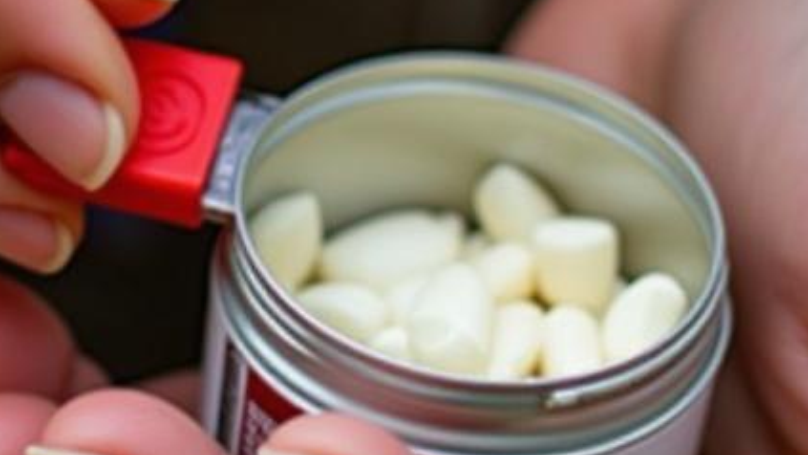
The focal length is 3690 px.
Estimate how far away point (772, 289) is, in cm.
38.2
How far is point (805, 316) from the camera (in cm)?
37.8
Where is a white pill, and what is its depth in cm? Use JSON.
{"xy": [392, 245], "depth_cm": 39.2}
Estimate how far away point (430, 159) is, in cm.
39.8
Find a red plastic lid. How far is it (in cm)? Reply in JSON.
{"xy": [159, 136], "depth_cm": 36.5}
